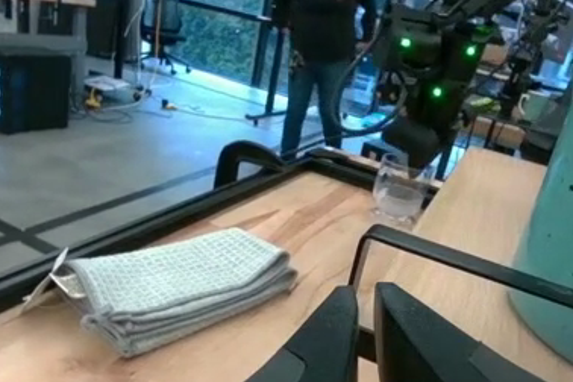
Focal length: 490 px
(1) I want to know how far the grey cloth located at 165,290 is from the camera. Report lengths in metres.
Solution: That's 0.382 m.
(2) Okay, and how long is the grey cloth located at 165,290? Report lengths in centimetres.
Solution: Estimated 17.8 cm.
